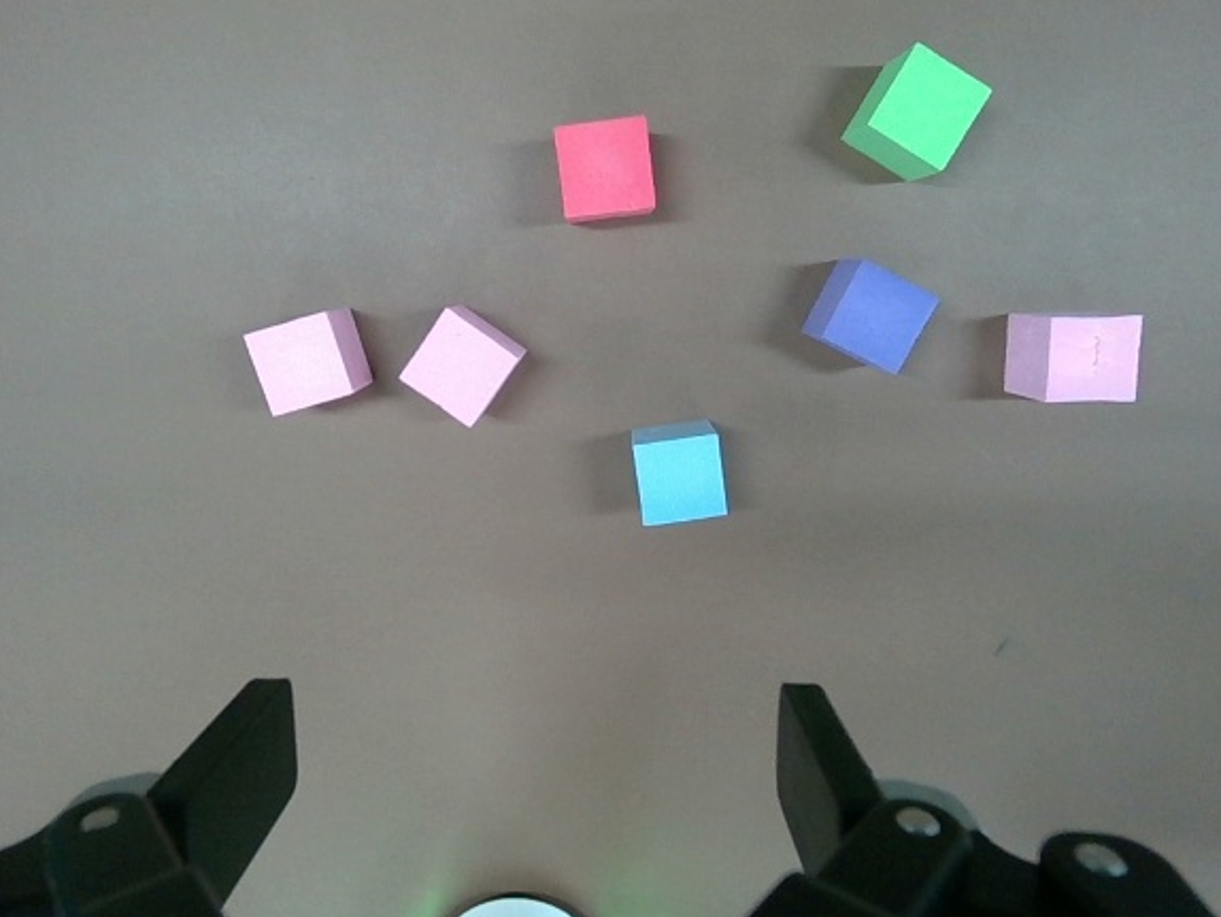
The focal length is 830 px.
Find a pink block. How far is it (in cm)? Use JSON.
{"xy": [464, 358], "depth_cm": 56.8}
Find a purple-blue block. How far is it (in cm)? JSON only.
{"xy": [871, 313], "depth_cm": 56.4}
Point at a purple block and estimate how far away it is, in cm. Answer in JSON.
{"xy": [309, 358], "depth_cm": 56.8}
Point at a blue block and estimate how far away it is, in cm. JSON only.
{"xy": [677, 458], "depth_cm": 57.9}
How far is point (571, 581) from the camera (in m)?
0.661
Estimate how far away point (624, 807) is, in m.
0.695
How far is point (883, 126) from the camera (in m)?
0.539
